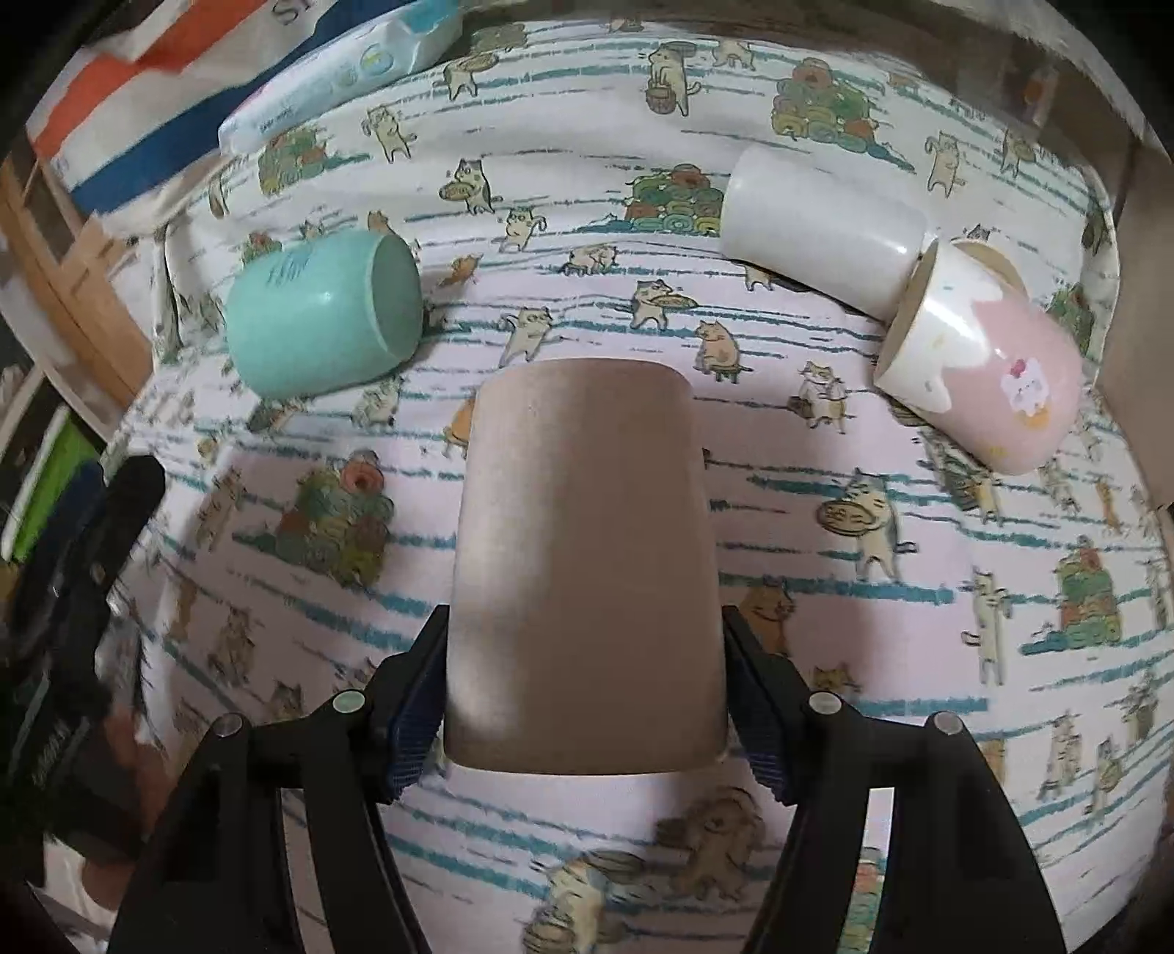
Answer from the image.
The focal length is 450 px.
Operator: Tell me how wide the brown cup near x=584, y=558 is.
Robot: Approximately 0.059 meters.
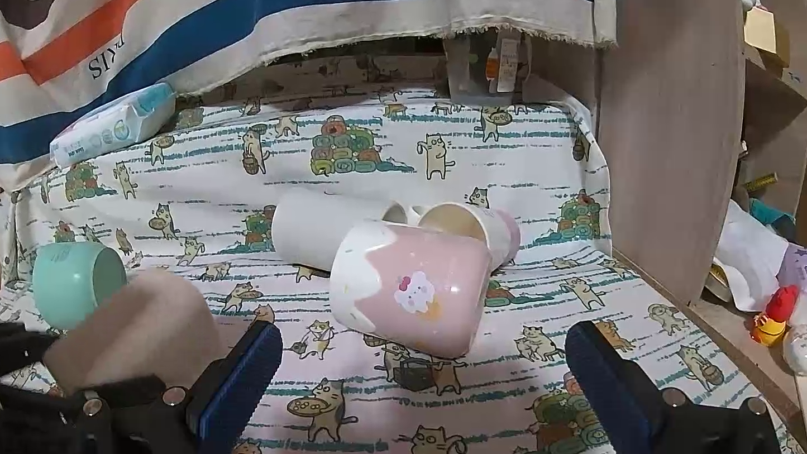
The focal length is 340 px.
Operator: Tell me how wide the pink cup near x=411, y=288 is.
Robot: Approximately 0.096 meters.
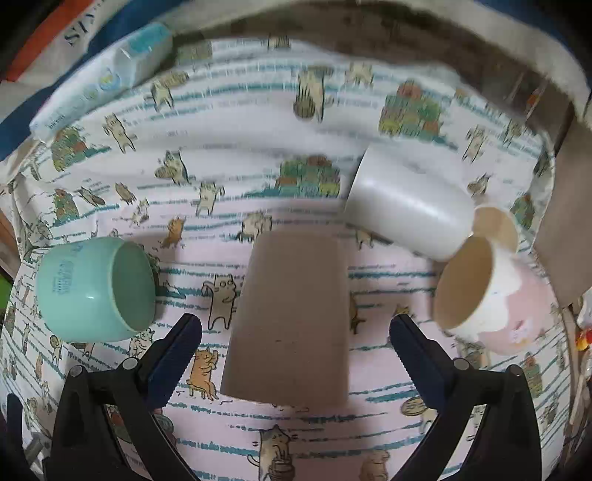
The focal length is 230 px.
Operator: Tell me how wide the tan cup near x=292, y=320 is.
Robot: Approximately 0.060 meters.
